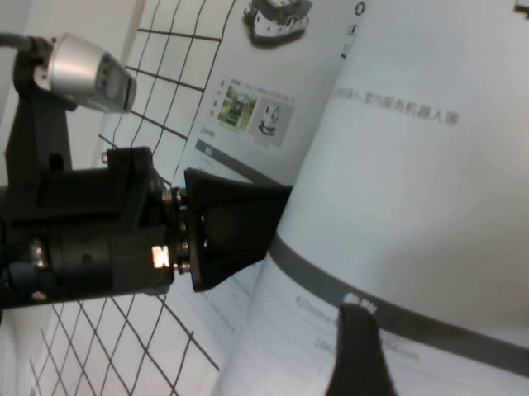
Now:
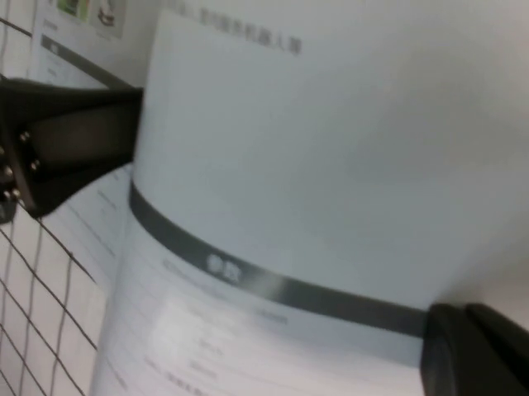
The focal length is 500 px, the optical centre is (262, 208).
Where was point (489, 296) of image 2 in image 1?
out of view
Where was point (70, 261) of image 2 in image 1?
[189, 342]
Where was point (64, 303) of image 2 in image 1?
[174, 383]
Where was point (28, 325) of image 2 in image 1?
out of view
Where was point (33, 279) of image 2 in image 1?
[144, 356]
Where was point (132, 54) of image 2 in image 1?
[288, 159]
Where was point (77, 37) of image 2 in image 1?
[233, 143]
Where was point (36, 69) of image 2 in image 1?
[186, 166]
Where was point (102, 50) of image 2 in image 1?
[257, 155]
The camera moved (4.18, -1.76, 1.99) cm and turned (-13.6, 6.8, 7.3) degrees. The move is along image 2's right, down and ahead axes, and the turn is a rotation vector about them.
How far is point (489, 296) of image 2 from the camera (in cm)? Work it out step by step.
Same point in image 1: out of view, so can't triangulate
Estimated depth ≈ 12.2 cm
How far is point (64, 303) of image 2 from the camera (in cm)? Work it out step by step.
Same point in image 1: (174, 383)
Lens distortion: small
With the camera's turn undone = (174, 383) rotated by (13.6, -6.8, -7.3) degrees = (133, 274)
Parallax in x = 133 - 64 = 69 px
Pixels from centre = 133 - 262 = -129 px
Depth = (focal length × move right - pixels from centre × move ahead) / parallax = (500 × 4.18 - (-129) × 1.99) / 69 = (2090 - (-256.71)) / 69 = 2346.71 / 69 = 34.0 cm
